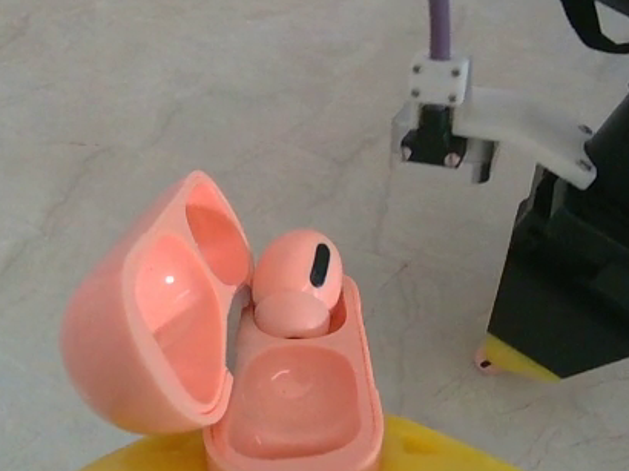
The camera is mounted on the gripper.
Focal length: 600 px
> I'm trying to figure out if the surface at (171, 408) or the surface at (602, 264) is closer to the camera. Which?
the surface at (171, 408)
> I'm trying to figure out if the surface at (418, 151) or the surface at (339, 244) is closer to the camera. Which?
the surface at (418, 151)
> I'm trying to figure out if the surface at (503, 373) or the surface at (356, 428) is closer to the camera. Which?
the surface at (356, 428)
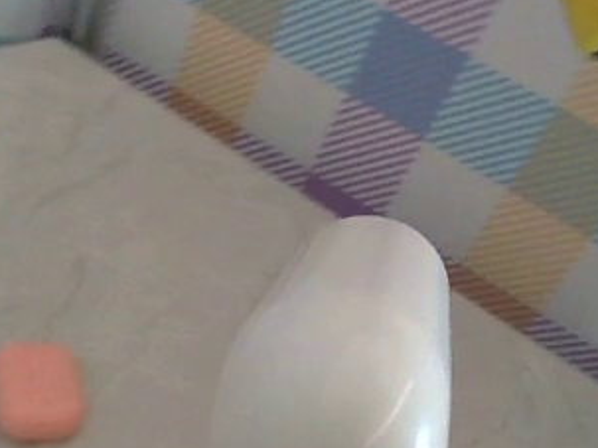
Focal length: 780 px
> I'm trying to figure out if the surface at (478, 176) or the surface at (401, 247) is closer to the camera. Which?
the surface at (401, 247)
> I'm trying to figure out if the surface at (178, 77) or the surface at (20, 427) is closer to the camera. Which?
the surface at (20, 427)
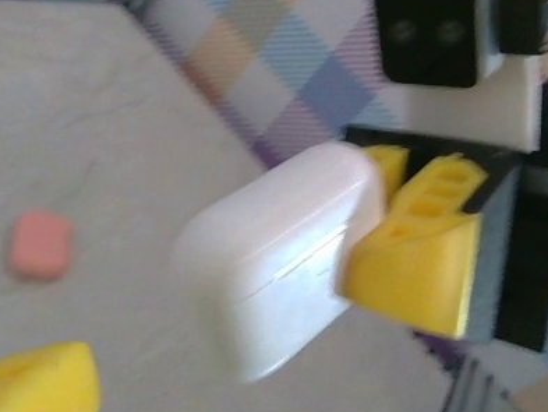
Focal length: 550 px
> I'm trying to figure out if the surface at (431, 78) or the surface at (268, 359) is closer to the camera. Which?
the surface at (268, 359)
